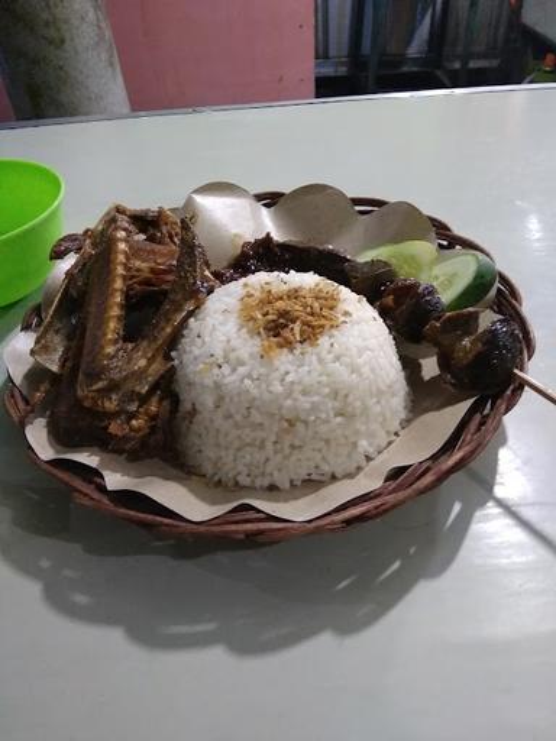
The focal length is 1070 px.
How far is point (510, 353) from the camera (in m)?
0.511
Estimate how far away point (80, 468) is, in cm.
51.9
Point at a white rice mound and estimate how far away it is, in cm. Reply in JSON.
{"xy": [284, 394], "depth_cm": 51.1}
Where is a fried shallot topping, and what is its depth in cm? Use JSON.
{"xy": [290, 314], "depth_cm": 53.6}
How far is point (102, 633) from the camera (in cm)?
48.0
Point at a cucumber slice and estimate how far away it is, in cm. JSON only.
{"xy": [404, 258], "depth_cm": 60.3}
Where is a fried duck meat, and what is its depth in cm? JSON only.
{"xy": [104, 353], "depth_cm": 52.7}
